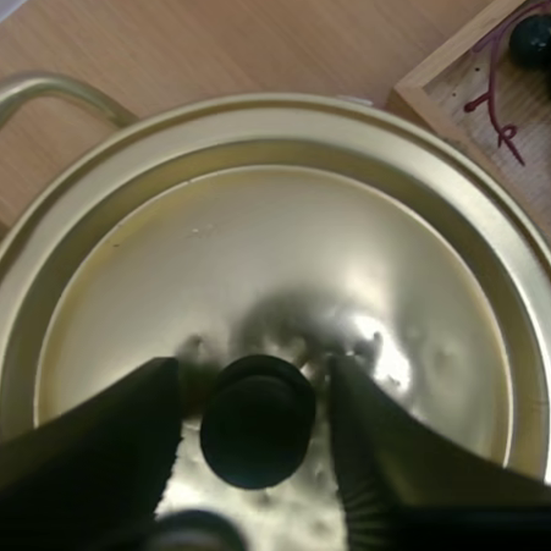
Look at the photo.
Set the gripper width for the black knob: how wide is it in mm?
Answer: Around 25mm.
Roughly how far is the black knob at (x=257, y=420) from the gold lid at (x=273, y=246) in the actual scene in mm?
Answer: Around 51mm.
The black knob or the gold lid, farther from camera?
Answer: The gold lid.
